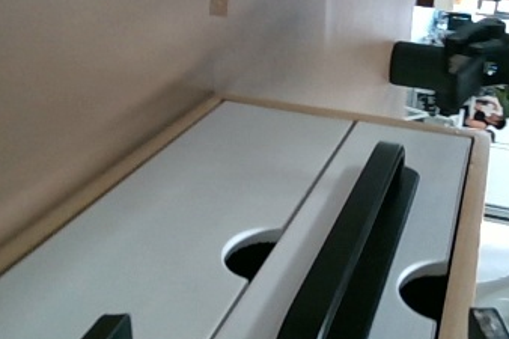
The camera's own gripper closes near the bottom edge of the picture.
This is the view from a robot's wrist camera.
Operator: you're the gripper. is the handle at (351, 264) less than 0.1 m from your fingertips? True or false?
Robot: true
